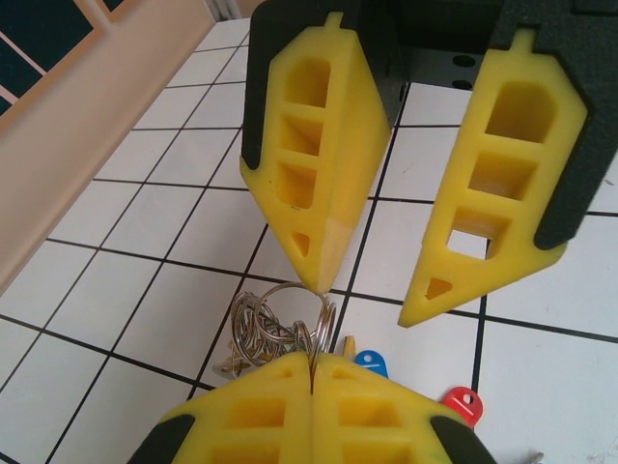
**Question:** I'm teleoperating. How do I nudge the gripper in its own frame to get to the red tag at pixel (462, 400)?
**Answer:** 96 millimetres right, 128 millimetres down and 99 millimetres forward, relative to the hand.

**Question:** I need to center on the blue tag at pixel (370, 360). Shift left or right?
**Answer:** For the blue tag at pixel (370, 360), it's right.

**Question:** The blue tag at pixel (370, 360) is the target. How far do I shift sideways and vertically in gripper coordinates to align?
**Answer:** The in-plane displacement from the gripper axis to the blue tag at pixel (370, 360) amounts to 43 millimetres right and 128 millimetres down.

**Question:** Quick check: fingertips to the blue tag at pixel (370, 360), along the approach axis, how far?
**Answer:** Close to 134 millimetres.

